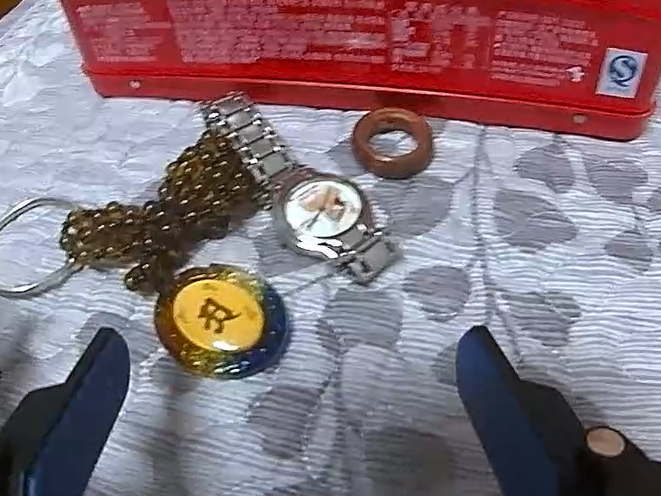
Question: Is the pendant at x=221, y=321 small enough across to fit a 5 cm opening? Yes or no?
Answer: Yes

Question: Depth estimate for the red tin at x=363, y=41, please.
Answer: Approximately 17.6 cm

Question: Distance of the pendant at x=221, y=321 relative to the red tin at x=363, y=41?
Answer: Approximately 10.3 cm

